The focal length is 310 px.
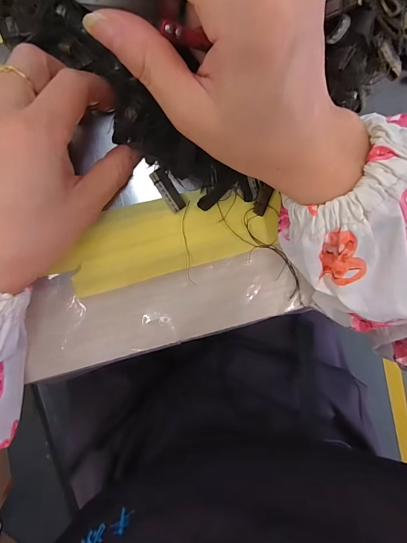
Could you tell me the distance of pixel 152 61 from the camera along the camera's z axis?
0.372ft

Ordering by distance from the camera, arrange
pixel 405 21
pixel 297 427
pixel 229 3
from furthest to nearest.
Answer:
pixel 297 427 → pixel 405 21 → pixel 229 3

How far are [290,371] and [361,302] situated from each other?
19.9 centimetres

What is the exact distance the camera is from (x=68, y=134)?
0.437 ft

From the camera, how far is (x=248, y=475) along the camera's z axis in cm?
22.6

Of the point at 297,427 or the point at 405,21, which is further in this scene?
the point at 297,427

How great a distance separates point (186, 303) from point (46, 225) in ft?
0.347

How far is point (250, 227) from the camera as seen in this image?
206 millimetres

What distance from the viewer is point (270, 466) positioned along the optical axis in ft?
0.795

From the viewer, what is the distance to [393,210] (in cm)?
14.4

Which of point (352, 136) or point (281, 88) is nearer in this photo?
point (281, 88)

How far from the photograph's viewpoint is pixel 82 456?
35.0cm

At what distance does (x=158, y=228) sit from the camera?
19.6 centimetres

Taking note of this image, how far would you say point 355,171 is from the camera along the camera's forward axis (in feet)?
0.488

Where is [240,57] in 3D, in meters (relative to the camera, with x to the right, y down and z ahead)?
(0.012, -0.073, 0.102)

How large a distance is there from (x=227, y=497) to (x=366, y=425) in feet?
0.826

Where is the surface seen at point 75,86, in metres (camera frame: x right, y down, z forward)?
(-0.061, -0.087, 0.133)

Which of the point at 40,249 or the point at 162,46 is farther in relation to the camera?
the point at 40,249

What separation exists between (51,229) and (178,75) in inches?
3.56

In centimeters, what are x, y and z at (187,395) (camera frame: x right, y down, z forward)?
(-2.0, 12.9, 33.7)

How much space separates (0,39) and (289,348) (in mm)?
369

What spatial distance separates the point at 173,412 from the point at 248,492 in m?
0.136

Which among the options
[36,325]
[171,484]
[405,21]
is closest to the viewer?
[405,21]
